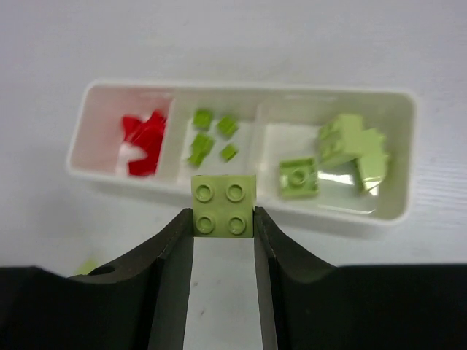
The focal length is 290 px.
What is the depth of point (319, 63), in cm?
28.5
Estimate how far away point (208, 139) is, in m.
0.289
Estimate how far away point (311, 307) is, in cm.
5.0
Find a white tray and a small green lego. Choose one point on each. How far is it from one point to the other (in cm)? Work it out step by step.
White tray: pixel (281, 117), depth ≈ 25.6 cm
Small green lego: pixel (299, 173), depth ≈ 24.9 cm
Gap across the image ≈ 5.2 cm
Depth gap = 25.6 - 24.9 = 0.7 cm
Distance = sqrt(gap across the image^2 + depth gap^2) = sqrt(5.2^2 + 0.7^2) = 5.2 cm
